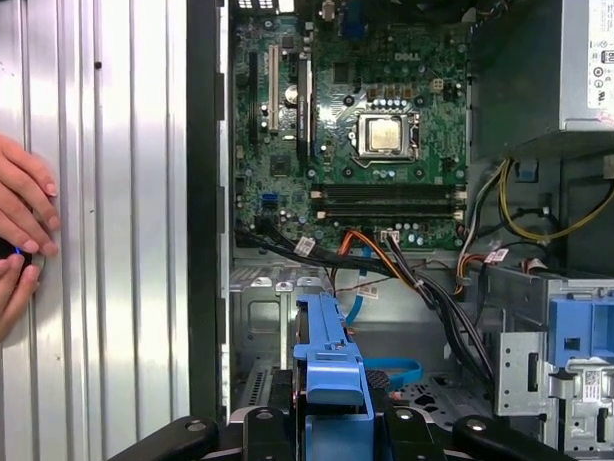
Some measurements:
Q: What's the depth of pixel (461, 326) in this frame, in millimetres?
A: Around 350 mm.
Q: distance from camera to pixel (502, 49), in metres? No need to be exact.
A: Somewhere near 0.37 m.
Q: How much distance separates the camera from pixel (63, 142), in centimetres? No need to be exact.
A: Pixel (63, 142) sits about 44 cm away.
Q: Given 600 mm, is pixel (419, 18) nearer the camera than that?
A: yes
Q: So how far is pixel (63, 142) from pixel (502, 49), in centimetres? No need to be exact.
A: approx 46 cm
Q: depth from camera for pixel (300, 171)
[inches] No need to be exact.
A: 17 in or so.
